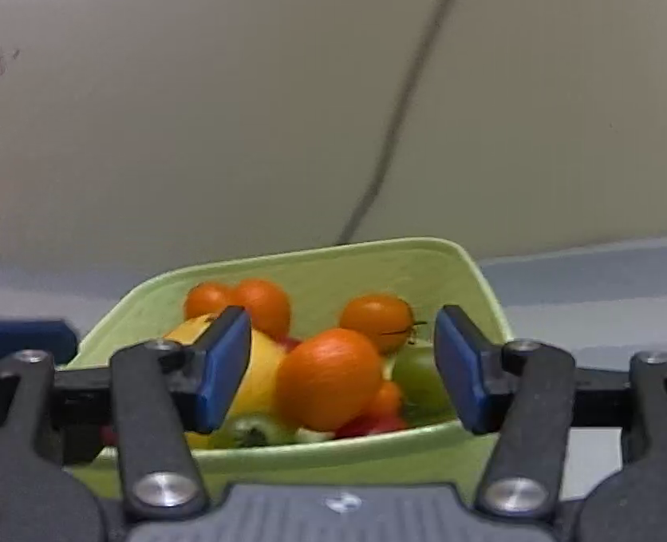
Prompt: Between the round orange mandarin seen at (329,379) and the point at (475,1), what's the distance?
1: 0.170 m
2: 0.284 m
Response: 2

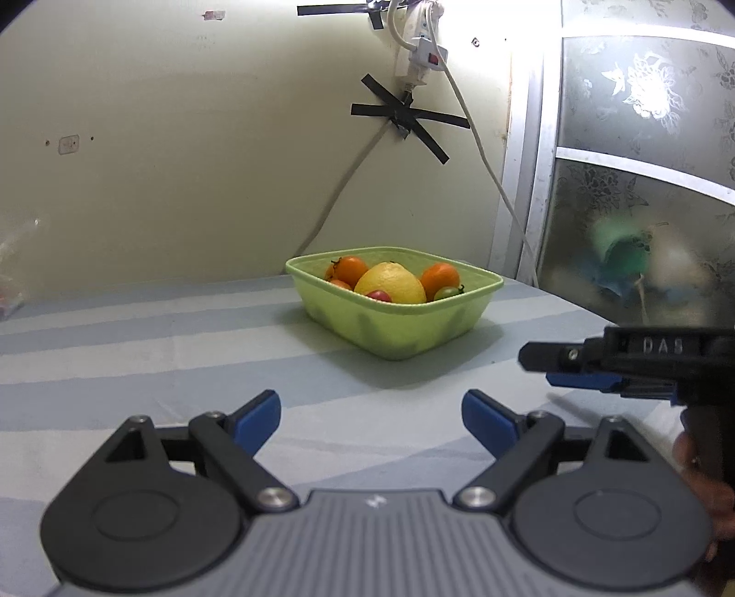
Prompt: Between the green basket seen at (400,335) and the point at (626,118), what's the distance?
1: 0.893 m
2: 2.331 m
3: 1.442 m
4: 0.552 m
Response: 4

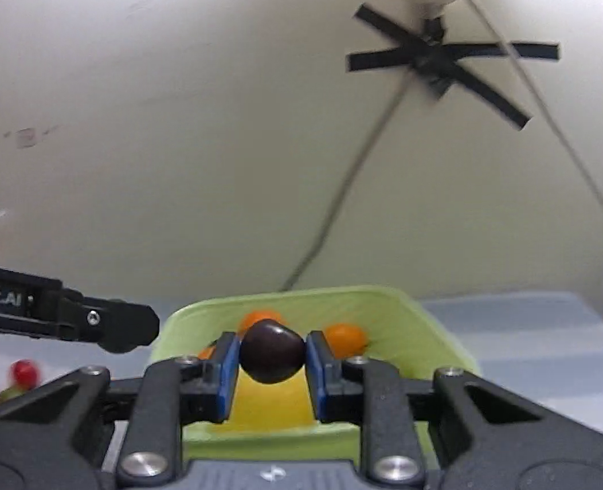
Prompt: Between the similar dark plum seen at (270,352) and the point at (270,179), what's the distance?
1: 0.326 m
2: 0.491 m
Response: 1

